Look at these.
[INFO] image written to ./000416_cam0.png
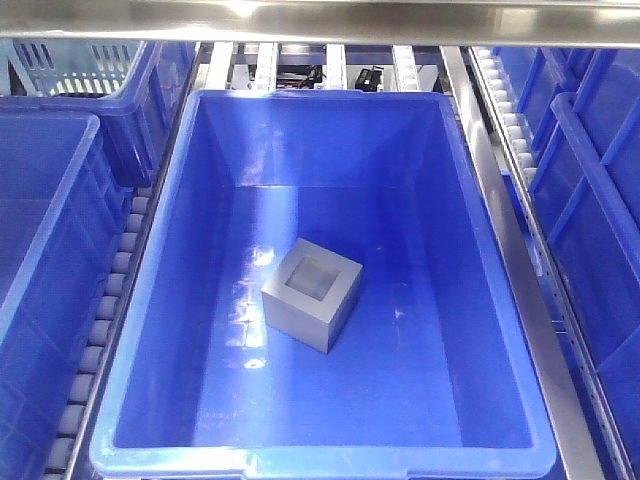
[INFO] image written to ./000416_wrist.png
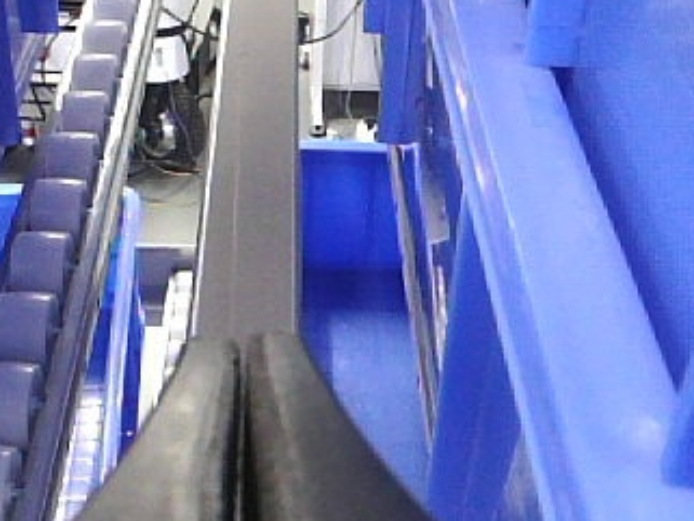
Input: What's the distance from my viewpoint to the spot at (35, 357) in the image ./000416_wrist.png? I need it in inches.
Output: I'd estimate 15.9 inches.
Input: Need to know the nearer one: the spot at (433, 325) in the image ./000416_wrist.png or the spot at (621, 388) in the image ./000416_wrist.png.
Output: The spot at (621, 388) in the image ./000416_wrist.png, it seems.
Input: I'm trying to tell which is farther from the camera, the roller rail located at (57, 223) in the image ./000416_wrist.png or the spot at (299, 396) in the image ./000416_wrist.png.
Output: The more distant is the roller rail located at (57, 223) in the image ./000416_wrist.png.
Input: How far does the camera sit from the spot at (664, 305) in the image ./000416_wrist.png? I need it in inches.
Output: It's 6.8 inches away.
